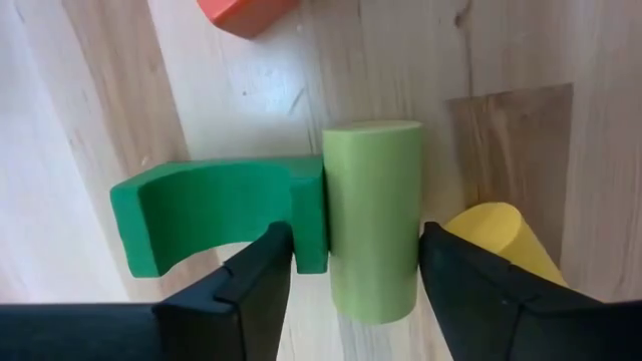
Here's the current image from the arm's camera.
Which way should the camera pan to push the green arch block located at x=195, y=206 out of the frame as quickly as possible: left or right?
right
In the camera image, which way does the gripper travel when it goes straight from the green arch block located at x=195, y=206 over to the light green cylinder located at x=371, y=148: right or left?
right
